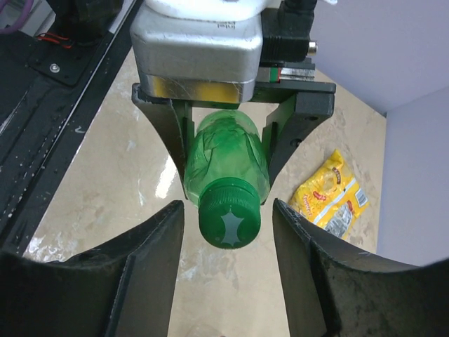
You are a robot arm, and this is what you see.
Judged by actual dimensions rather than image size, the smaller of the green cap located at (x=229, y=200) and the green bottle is the green cap.
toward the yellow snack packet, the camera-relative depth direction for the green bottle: farther
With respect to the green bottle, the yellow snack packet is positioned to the right in the frame.
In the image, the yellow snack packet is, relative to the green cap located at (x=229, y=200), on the right.
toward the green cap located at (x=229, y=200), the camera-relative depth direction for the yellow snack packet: closer
